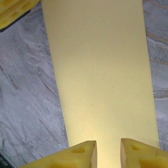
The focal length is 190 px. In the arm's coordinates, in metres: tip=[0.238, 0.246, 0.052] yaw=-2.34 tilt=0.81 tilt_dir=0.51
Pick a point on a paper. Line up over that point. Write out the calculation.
Paper: pixel (97, 57)
Spot straight below the gripper: (151, 123)
Error right in the image ≈ -0.046 m
Error up in the image ≈ 0.038 m
Image right, in the arm's axes = (cos(yaw), sin(yaw)) = (cos(-2.34), sin(-2.34)) = (-0.696, -0.718)
Image up, in the arm's axes = (-sin(yaw), cos(yaw)) = (0.718, -0.696)
Move = error right × image right + error up × image up = -0.046 × (-0.696, -0.718) + 0.038 × (0.718, -0.696) = (0.059, 0.007) m
New position = tip + move = (0.238, 0.246) + (0.059, 0.007) = (0.297, 0.253) m
Distance to move = √(0.059² + 0.007²) = 0.059 m
Lined up already (within 0.02 m)? 0.059 ≥ 0.02, so no
